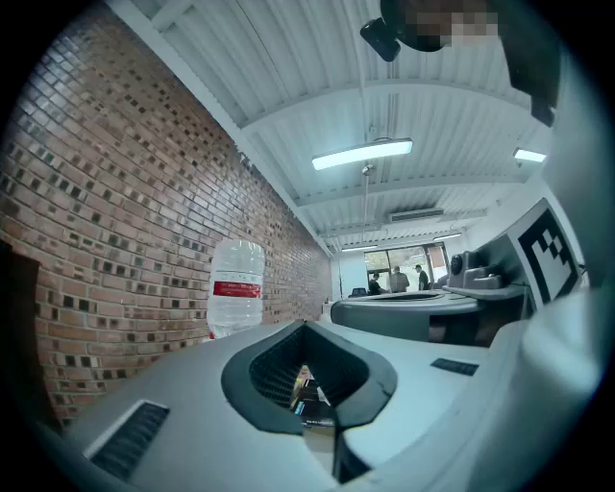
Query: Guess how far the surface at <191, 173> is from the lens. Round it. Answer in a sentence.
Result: It's 0.8 m away.
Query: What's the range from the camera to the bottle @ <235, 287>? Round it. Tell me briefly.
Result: About 0.5 m from the camera.
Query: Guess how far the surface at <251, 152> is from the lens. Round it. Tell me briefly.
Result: 1.4 m or so.
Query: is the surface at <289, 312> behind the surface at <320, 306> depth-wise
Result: Nope.
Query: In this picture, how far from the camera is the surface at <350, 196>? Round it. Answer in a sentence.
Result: It's roughly 2.5 m from the lens.
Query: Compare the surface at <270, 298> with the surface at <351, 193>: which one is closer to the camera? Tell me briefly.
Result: Should be the surface at <270, 298>.
